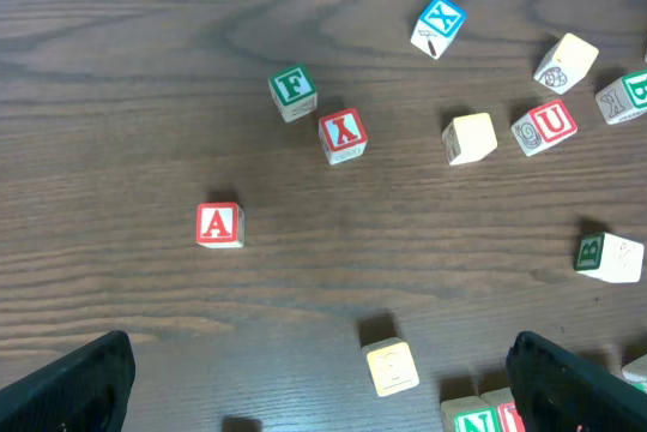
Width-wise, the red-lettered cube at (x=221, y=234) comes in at 3.4 centimetres.
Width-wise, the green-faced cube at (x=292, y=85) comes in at 3.3 centimetres.
